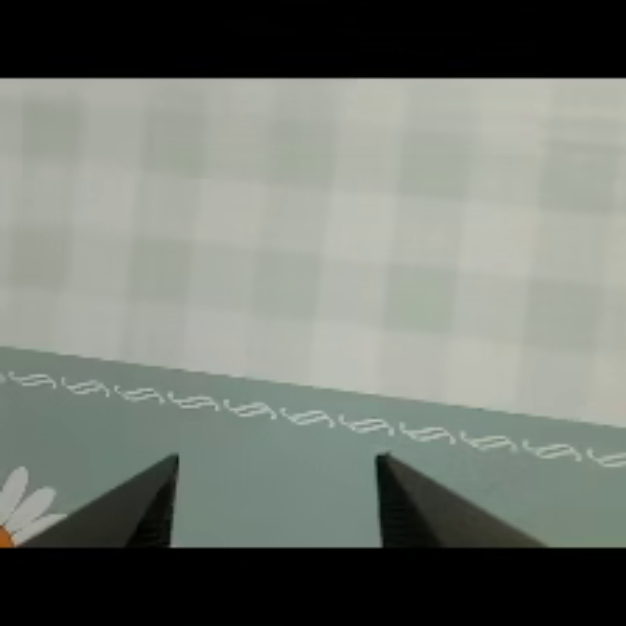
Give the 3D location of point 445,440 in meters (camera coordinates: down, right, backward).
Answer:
(0.055, 0.104, -0.384)

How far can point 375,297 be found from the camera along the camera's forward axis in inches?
15.31

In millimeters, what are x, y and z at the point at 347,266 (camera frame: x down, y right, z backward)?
(-49, 46, -391)

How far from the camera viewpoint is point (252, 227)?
0.40m

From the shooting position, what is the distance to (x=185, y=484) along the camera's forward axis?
0.40m

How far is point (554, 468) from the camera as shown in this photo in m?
0.38

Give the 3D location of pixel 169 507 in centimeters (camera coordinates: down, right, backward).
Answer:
(4.5, -2.9, -18.1)

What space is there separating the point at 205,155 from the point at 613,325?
10.40 inches

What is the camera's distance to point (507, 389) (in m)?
0.38

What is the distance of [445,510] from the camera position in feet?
0.50

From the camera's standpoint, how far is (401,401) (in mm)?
387

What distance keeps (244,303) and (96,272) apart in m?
0.10

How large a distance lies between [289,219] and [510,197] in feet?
0.43

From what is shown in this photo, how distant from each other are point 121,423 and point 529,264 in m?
0.27

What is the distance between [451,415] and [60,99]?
316 millimetres

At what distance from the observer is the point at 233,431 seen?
39.9cm

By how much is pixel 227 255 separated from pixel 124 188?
80 mm

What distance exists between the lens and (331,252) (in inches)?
15.44
